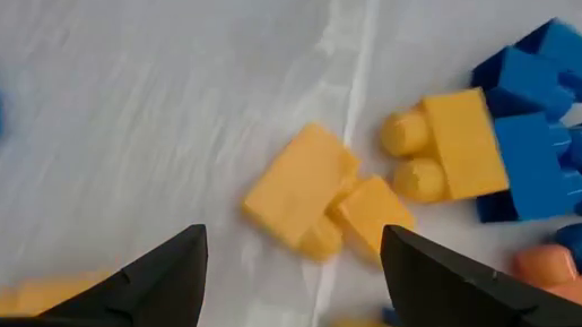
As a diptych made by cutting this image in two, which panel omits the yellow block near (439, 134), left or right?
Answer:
left
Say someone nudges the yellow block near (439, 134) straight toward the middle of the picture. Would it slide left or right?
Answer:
left
